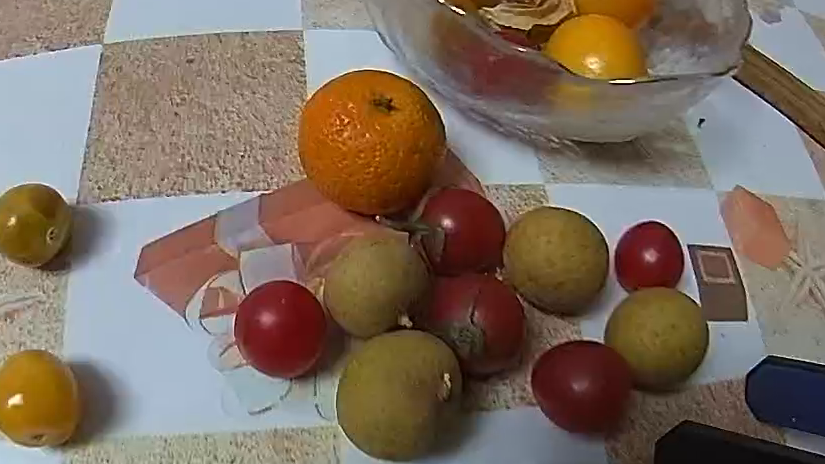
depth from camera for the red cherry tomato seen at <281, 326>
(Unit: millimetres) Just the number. 129
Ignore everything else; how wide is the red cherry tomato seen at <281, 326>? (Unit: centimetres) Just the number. 2.0
